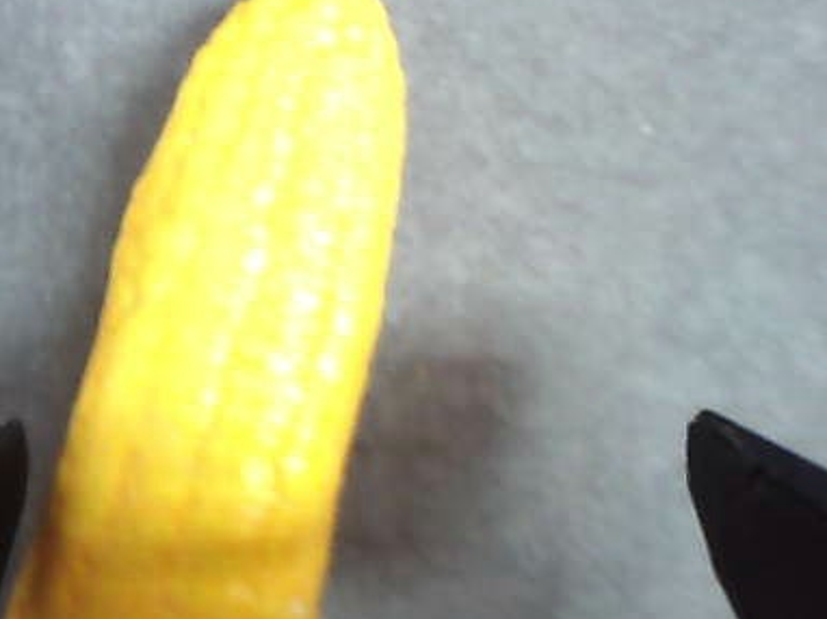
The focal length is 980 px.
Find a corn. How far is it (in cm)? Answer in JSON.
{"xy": [239, 403], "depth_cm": 12.7}
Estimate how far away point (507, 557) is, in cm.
16.3
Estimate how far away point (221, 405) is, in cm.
12.7
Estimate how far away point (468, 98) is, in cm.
17.0
